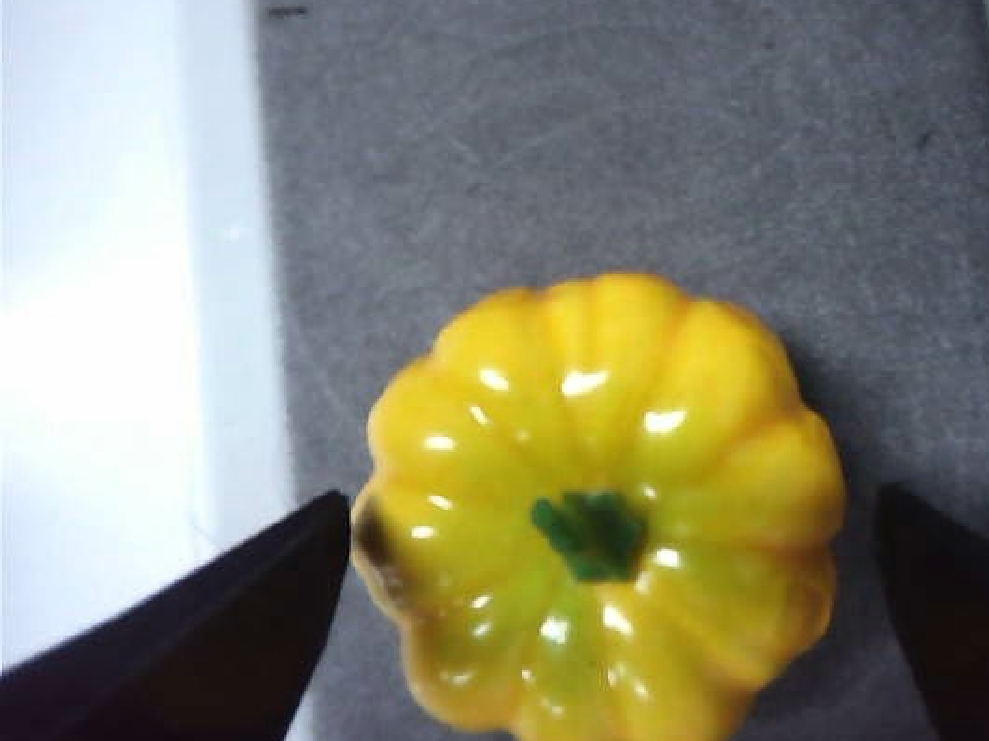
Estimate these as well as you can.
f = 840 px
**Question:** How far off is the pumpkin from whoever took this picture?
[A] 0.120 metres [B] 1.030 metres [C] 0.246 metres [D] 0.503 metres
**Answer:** [A] 0.120 metres

